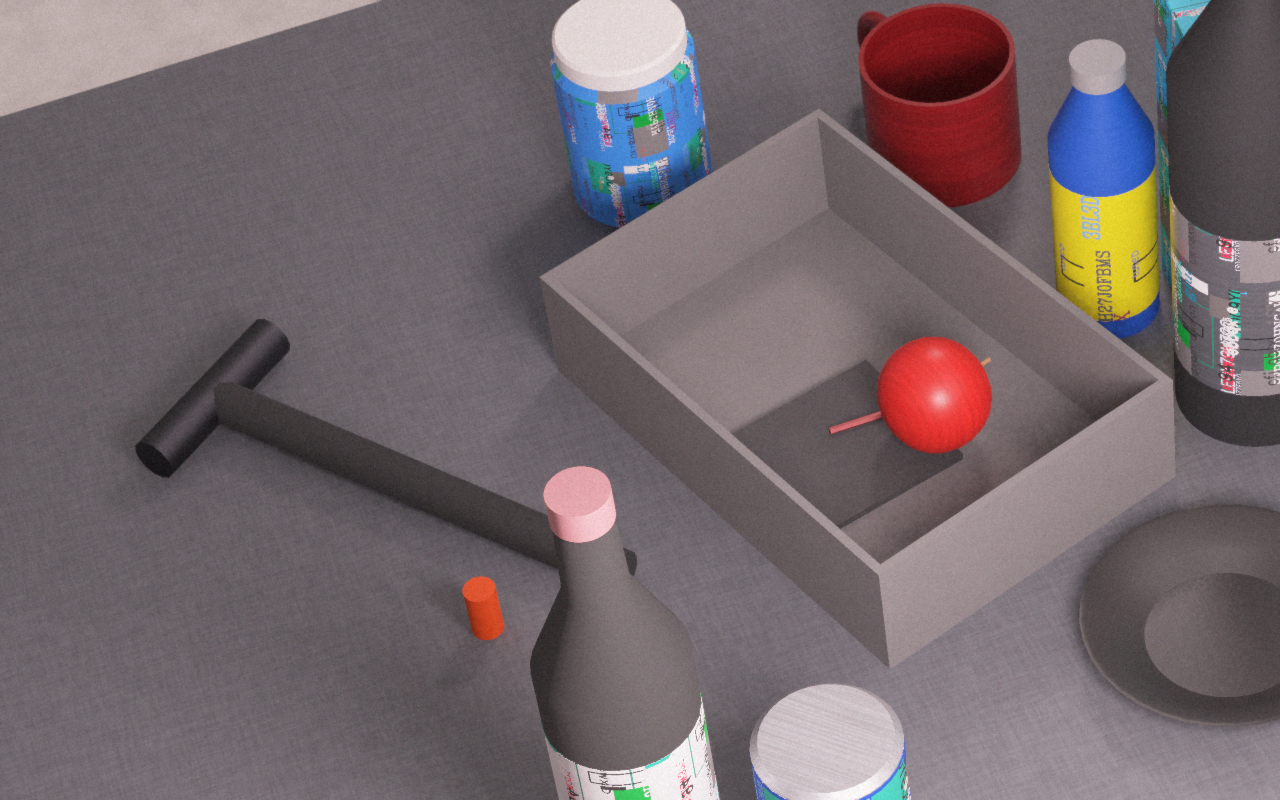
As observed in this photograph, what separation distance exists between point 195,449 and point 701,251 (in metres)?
0.311

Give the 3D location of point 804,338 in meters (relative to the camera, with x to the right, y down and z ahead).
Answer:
(0.094, -0.035, 2.078)

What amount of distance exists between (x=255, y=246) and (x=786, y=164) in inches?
13.03

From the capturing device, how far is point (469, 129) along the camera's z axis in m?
2.243

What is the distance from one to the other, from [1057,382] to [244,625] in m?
0.467

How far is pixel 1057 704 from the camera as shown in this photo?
6.153 feet

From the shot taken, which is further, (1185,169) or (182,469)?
(182,469)

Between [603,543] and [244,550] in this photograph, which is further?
[244,550]

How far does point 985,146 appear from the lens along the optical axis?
2.116 m

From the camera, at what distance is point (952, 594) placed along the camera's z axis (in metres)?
1.903

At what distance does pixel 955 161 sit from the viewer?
6.942 feet

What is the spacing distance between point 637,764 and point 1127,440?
0.381 m

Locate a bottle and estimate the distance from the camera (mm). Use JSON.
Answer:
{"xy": [614, 666], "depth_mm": 1653}

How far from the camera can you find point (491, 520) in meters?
1.984

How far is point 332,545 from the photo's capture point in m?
2.016

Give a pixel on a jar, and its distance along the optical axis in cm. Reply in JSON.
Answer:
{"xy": [628, 105], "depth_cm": 208.5}

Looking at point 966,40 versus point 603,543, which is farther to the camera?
point 966,40

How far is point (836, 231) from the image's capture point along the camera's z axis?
2.135 meters

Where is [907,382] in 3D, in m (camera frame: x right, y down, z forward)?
(0.144, -0.009, 1.958)
